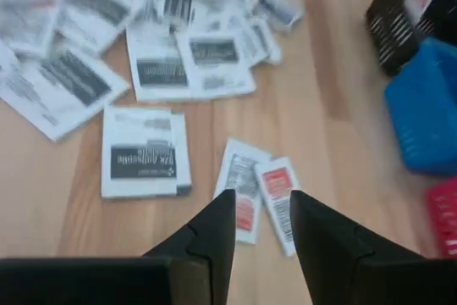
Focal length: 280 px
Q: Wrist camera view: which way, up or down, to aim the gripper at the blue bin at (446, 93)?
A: That's a move up.
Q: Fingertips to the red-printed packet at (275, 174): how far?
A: Looks like 8.7 cm.
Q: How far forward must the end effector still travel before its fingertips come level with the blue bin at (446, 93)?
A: Close to 12.3 cm.
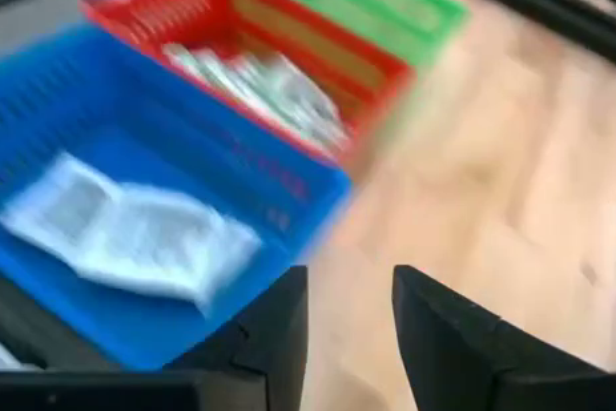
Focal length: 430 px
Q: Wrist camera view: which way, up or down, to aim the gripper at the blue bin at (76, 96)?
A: That's a move up.
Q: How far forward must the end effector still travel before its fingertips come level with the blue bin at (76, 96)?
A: Close to 12.6 cm.
